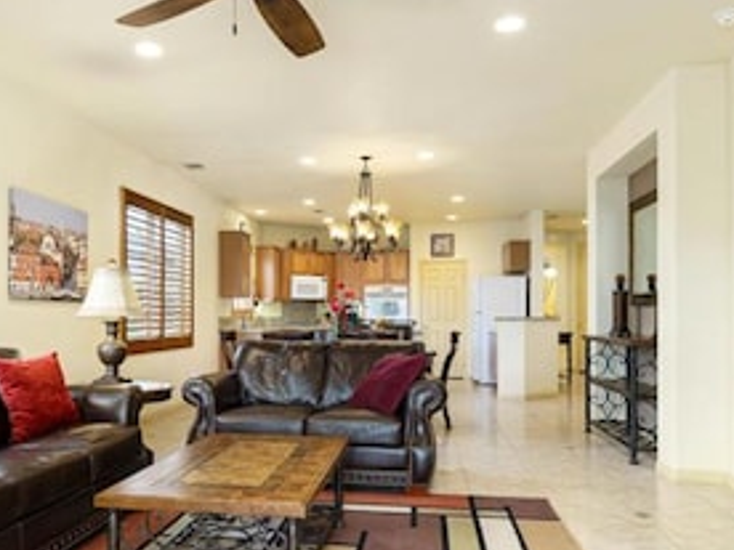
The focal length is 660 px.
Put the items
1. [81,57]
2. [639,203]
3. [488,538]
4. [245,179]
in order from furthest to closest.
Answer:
[245,179] > [639,203] > [81,57] > [488,538]

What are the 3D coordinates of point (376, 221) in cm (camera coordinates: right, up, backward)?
(7, 55, -717)

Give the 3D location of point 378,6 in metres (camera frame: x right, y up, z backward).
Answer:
(0.05, 1.37, -3.47)

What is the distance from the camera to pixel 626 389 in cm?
539

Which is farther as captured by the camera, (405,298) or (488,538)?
(405,298)

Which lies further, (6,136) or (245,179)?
(245,179)

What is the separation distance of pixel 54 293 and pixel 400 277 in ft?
23.3

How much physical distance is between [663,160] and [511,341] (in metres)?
4.55

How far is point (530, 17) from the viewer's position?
12.0 feet

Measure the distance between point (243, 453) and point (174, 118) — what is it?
131 inches

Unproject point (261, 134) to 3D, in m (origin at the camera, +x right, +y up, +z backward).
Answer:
(-0.95, 1.23, -5.85)

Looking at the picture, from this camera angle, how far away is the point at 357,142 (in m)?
6.16

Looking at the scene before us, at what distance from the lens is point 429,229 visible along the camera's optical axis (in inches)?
450

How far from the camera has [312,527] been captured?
3.27 metres

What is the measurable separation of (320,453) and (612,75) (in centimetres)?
325

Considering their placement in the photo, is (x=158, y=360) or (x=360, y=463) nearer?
(x=360, y=463)

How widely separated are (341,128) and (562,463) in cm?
324

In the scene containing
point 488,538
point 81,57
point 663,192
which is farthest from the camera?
point 663,192

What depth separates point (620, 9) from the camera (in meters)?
3.61

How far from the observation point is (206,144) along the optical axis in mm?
6181

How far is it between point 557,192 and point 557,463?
15.1 feet

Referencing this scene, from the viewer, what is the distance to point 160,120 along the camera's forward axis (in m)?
5.40

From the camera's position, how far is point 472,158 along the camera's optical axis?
6880 millimetres
